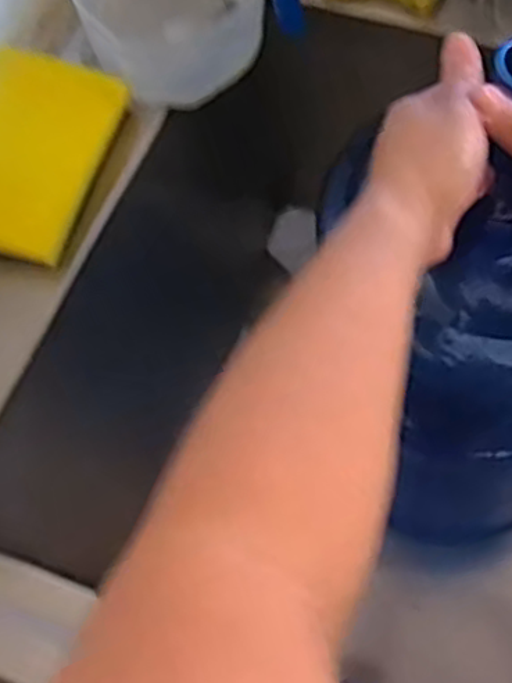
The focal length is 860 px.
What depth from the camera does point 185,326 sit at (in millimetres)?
814

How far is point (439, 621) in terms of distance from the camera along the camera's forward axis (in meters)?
1.090

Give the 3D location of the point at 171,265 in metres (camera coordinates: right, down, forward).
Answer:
(-0.077, -0.072, 0.815)

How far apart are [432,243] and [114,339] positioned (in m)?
0.376

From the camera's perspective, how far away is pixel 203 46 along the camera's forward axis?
65.3cm

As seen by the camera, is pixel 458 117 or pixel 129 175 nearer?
pixel 458 117

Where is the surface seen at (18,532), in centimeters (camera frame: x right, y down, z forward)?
(-15.5, 12.5, 60.6)

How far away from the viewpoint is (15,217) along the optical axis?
59.7cm

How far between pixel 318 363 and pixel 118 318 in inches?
17.75

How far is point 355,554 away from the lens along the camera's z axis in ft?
0.977

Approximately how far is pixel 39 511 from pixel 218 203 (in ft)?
1.264

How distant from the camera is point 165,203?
0.824 metres

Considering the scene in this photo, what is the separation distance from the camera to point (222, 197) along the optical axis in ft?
2.937

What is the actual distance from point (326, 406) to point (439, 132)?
0.180 meters

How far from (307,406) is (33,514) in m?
0.370

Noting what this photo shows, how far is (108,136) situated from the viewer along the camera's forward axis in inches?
24.33

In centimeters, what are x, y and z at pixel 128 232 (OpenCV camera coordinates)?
(-11.1, -9.8, 77.5)

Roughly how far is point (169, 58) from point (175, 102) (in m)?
0.034

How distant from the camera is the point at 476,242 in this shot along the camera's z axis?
54.1 cm
